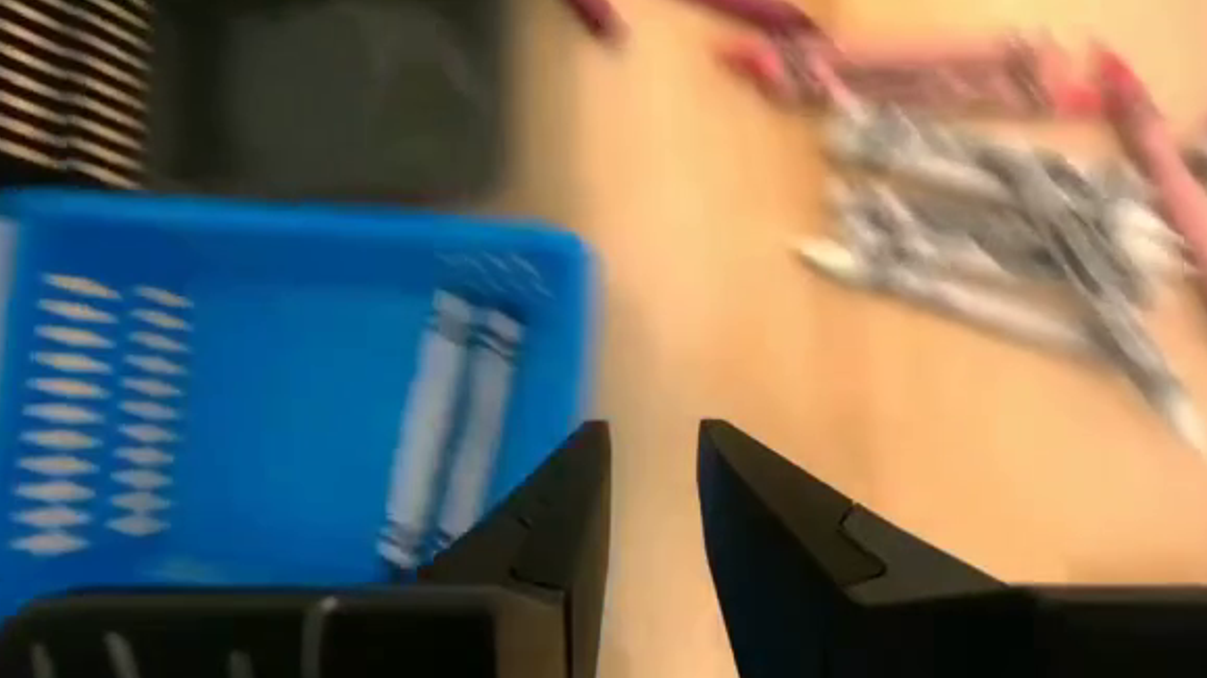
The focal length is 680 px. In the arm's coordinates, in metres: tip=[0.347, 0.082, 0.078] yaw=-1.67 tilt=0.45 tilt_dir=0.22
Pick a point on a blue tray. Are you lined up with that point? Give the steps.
Blue tray: at (282, 293)
Where the gripper would land: (679, 412)
Offset right in the picture ≈ -0.125 m
Offset up in the picture ≈ 0.035 m
Picture right, in the arm's axes = (cos(yaw), sin(yaw)) = (cos(-1.67), sin(-1.67)) = (-0.099, -0.995)
Picture up, in the arm's axes = (-sin(yaw), cos(yaw)) = (0.995, -0.099)
Move = offset right * picture right + offset up * picture up = -0.125 * (-0.099, -0.995) + 0.035 * (0.995, -0.099) = (0.047, 0.121) m
Target = tip + move = (0.347, 0.082) + (0.047, 0.121) = (0.394, 0.203) m
Length of the move = sqrt(0.047^2 + 0.121^2) = 0.130 m
Lined up (within 0.02 m)? 0.130 >= 0.02, so no
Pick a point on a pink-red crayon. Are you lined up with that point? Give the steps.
Pink-red crayon: at (1135, 115)
Where the gripper would land: (679, 412)
Offset right in the picture ≈ 0.124 m
Offset up in the picture ≈ 0.082 m
Picture right, in the arm's axes = (cos(yaw), sin(yaw)) = (cos(-1.67), sin(-1.67)) = (-0.099, -0.995)
Picture up, in the arm's axes = (-sin(yaw), cos(yaw)) = (0.995, -0.099)
Move = offset right * picture right + offset up * picture up = 0.124 * (-0.099, -0.995) + 0.082 * (0.995, -0.099) = (0.069, -0.131) m
Target = tip + move = (0.347, 0.082) + (0.069, -0.131) = (0.416, -0.049) m
Length of the move = sqrt(0.069^2 + (-0.131)^2) = 0.148 m
Lined up (within 0.02 m)? 0.148 >= 0.02, so no
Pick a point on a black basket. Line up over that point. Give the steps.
Black basket: at (251, 71)
Where the gripper would land: (679, 412)
Offset right in the picture ≈ -0.141 m
Offset up in the picture ≈ 0.110 m
Picture right, in the arm's axes = (cos(yaw), sin(yaw)) = (cos(-1.67), sin(-1.67)) = (-0.099, -0.995)
Picture up, in the arm's axes = (-sin(yaw), cos(yaw)) = (0.995, -0.099)
Move = offset right * picture right + offset up * picture up = -0.141 * (-0.099, -0.995) + 0.110 * (0.995, -0.099) = (0.123, 0.129) m
Target = tip + move = (0.347, 0.082) + (0.123, 0.129) = (0.470, 0.211) m
Length of the move = sqrt(0.123^2 + 0.129^2) = 0.178 m
Lined up to begin with (within 0.02 m)? 0.178 >= 0.02, so no
